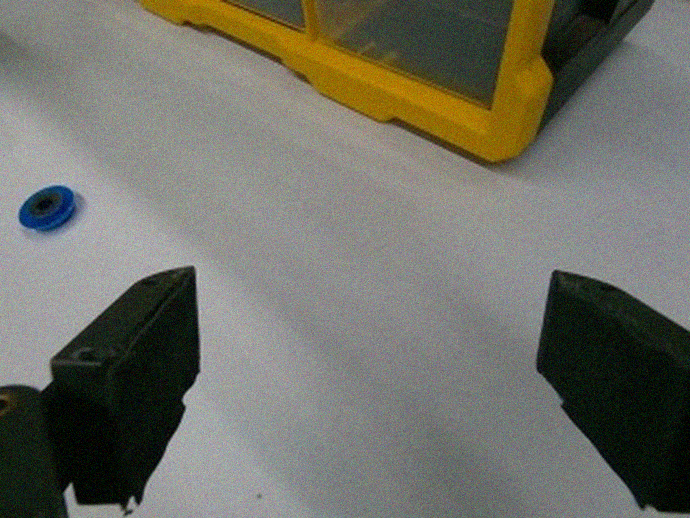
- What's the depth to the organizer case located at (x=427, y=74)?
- Estimated at 231 mm.
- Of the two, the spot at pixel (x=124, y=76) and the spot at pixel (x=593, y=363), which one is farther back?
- Probably the spot at pixel (x=124, y=76).
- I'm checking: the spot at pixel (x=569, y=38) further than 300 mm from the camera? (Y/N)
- N.
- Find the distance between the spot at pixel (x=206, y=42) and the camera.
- I'd say 319 mm.
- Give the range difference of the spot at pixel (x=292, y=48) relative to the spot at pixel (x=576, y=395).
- Around 177 mm deeper.
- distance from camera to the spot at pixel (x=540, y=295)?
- The spot at pixel (x=540, y=295) sits about 191 mm away.
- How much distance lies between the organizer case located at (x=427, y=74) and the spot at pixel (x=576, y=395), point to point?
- Straight line: 182 mm.
